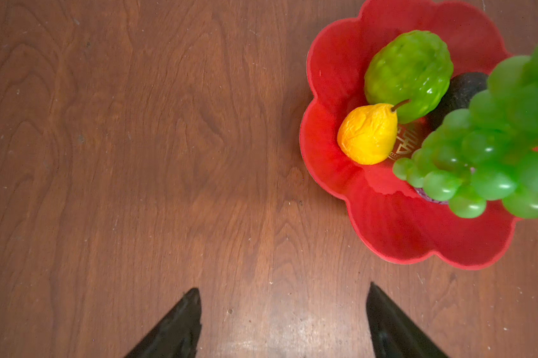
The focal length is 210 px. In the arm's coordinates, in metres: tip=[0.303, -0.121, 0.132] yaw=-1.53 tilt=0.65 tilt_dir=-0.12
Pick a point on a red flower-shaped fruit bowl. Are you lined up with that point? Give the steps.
Red flower-shaped fruit bowl: at (408, 228)
Spot straight below the gripper: (268, 249)
Gap right in the image: about 0.131 m
Gap up in the image: about 0.019 m
Image right, in the arm's axes = (cos(yaw), sin(yaw)) = (cos(-1.53), sin(-1.53)) = (0.041, -0.999)
Image up, in the arm's axes = (-sin(yaw), cos(yaw)) = (0.999, 0.041)
Move = gap right * image right + gap up * image up = 0.131 * (0.041, -0.999) + 0.019 * (0.999, 0.041) = (0.024, -0.130) m
Target = tip + move = (0.303, -0.121) + (0.024, -0.130) = (0.327, -0.251) m
Distance to move = sqrt(0.024^2 + (-0.130)^2) = 0.132 m
Lined up (within 0.02 m)? 0.132 >= 0.02, so no
